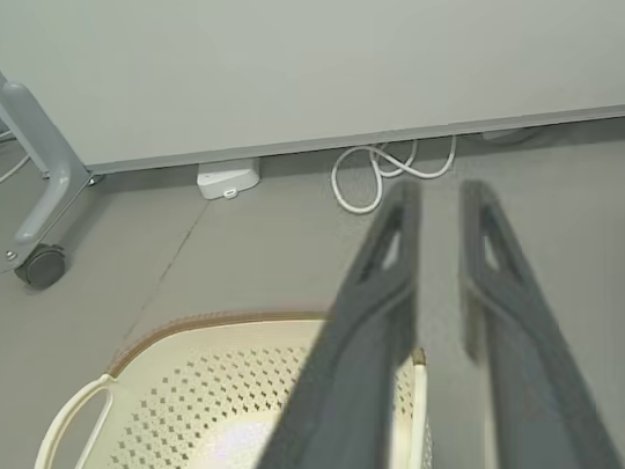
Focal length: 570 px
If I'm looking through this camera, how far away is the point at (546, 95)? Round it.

28in

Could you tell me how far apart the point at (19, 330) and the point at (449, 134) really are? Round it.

26in

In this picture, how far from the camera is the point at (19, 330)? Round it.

35in

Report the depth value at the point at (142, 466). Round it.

23in

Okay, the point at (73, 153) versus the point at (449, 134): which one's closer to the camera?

the point at (449, 134)

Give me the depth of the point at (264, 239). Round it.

34in

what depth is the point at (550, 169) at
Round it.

30in

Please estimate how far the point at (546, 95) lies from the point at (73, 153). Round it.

29in

